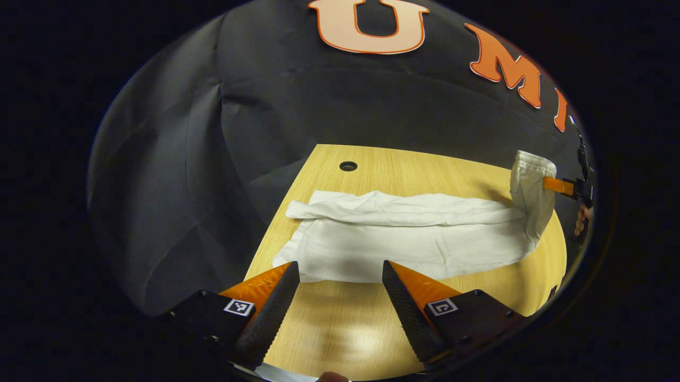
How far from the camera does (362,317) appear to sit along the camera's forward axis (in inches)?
7.37

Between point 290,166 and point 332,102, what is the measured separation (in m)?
0.314

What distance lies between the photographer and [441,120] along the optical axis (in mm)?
424

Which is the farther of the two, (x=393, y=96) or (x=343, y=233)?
(x=393, y=96)

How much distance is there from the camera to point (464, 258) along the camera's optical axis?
0.800 feet

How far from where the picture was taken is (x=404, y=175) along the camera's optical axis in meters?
0.463

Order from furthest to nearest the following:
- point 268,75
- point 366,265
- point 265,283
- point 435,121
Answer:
point 435,121 → point 268,75 → point 366,265 → point 265,283

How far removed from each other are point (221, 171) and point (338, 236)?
430 mm

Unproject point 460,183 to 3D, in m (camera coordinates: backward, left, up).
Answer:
(-0.427, -0.373, 0.035)

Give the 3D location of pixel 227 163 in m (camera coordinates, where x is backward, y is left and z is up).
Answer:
(-0.452, 0.361, 0.112)

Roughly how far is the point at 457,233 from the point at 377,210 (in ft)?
0.610

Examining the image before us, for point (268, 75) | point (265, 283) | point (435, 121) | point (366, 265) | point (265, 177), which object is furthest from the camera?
point (265, 177)

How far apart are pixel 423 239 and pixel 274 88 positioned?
586mm

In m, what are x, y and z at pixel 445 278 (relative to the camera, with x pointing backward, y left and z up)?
(-0.220, -0.185, -0.169)

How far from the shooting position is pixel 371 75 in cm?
34.8

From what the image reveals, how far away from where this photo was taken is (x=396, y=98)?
1.320 ft

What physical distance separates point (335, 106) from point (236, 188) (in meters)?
0.450

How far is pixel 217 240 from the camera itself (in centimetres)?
47.4

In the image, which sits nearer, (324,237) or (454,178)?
(324,237)

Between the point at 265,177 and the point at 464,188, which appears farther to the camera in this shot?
the point at 265,177

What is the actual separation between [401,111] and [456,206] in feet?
1.142

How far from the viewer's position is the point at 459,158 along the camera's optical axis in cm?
54.4

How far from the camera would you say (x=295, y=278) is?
5.18 inches
